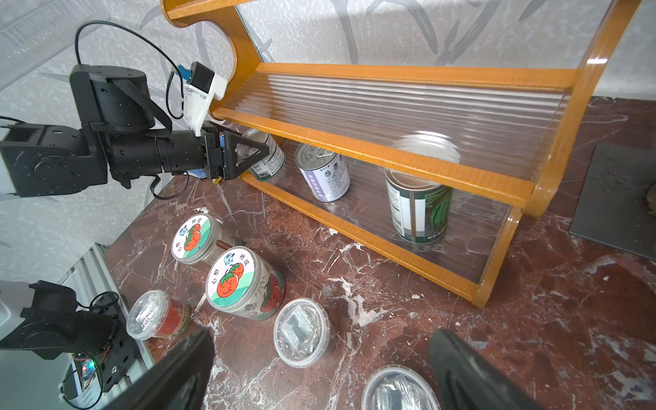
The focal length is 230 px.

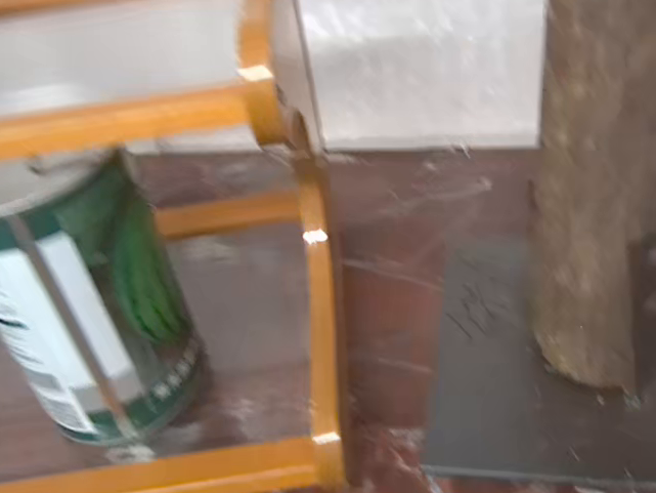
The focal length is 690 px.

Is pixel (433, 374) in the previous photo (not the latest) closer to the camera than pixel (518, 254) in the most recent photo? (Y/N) Y
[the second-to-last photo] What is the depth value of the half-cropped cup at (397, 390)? 21.8 centimetres
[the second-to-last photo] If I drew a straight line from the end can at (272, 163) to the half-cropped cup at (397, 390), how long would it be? 35.2 centimetres
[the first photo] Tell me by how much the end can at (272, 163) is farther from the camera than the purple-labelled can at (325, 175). 6.0 centimetres
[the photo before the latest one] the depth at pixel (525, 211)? 17.4 centimetres
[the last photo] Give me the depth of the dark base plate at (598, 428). 29.4 centimetres
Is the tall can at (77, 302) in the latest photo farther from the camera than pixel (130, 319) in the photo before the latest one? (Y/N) N
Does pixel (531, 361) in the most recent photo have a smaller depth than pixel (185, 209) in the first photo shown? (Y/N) Y
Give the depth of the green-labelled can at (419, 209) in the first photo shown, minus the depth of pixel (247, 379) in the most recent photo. -9.7 centimetres
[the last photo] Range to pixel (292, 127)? 25.3 centimetres
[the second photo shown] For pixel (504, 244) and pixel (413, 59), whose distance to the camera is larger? pixel (413, 59)
